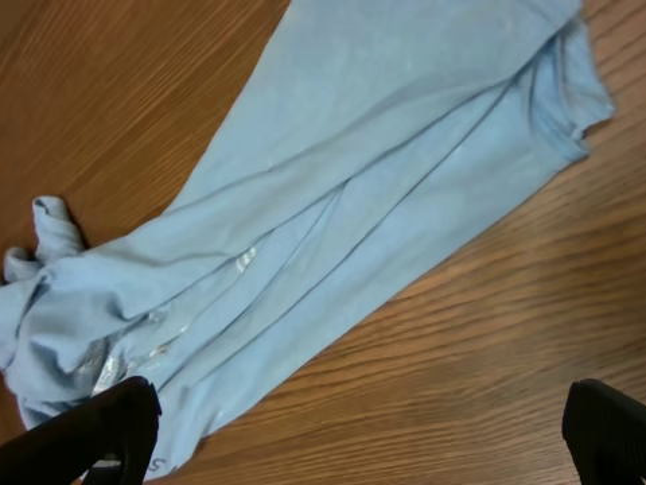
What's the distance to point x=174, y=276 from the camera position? 0.373 metres
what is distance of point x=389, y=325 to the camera 0.290 metres
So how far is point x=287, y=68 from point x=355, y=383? 0.226 metres
